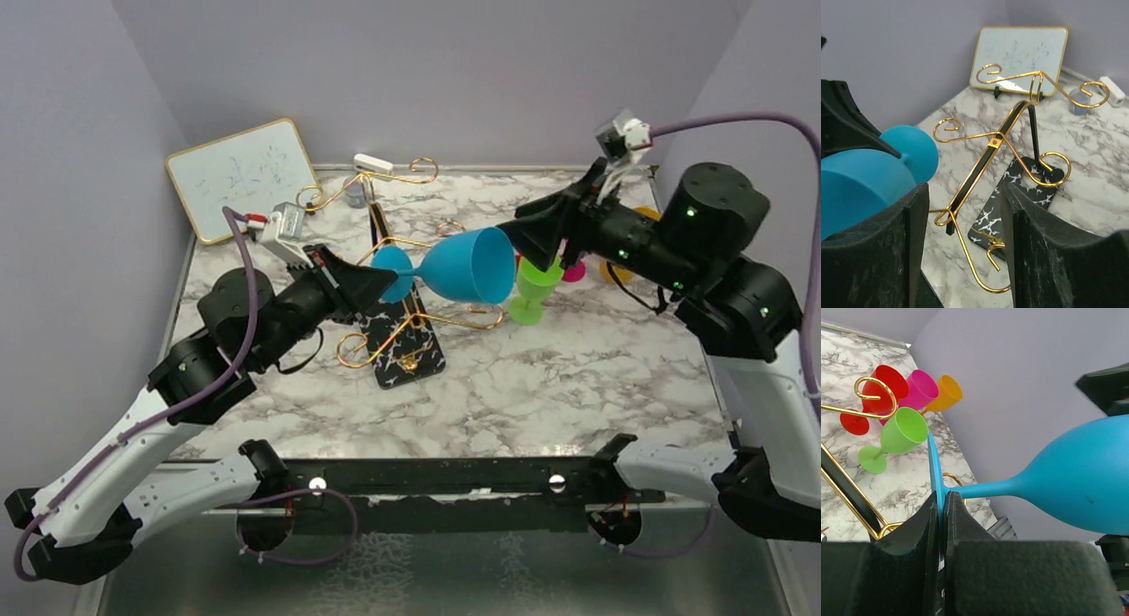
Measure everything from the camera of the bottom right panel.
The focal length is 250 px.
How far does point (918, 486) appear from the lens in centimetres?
66.6

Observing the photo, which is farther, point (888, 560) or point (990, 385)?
point (990, 385)

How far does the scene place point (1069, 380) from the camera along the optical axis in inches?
27.94

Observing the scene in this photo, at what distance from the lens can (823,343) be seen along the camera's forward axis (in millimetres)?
632

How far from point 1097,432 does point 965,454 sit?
30.87 inches

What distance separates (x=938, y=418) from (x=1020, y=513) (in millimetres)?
436

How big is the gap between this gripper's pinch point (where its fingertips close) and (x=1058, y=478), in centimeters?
6.8

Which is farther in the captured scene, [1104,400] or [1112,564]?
[1112,564]

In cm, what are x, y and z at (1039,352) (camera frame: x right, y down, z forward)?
(18.4, -31.5, 73.5)

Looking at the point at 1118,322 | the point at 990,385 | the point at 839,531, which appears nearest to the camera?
the point at 839,531

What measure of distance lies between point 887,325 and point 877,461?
0.507 m

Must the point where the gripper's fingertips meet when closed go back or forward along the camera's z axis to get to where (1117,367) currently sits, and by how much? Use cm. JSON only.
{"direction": "forward", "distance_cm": 9.1}

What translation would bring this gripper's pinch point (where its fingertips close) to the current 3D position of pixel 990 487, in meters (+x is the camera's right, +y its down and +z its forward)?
(0.028, -0.003, 0.019)

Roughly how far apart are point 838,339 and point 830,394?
214 mm

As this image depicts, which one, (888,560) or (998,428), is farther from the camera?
(998,428)

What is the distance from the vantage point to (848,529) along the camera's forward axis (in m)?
0.476

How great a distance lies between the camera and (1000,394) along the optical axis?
0.819m

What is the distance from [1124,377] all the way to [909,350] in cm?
90.1

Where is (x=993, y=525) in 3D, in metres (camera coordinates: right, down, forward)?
(0.062, 0.210, 0.840)

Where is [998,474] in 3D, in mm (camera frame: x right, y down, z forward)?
(82, 45, 875)

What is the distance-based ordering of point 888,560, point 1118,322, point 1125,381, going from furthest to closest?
1. point 1118,322
2. point 1125,381
3. point 888,560

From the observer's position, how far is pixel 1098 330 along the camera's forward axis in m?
0.652

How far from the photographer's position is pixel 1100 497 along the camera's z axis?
0.476ft

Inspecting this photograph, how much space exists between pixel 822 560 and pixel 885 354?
90.8cm

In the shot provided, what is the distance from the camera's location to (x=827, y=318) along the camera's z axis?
0.676 meters

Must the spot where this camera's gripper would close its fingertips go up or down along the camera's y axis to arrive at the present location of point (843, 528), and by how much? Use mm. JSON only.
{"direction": "down", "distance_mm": 109}

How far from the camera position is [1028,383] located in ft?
2.517
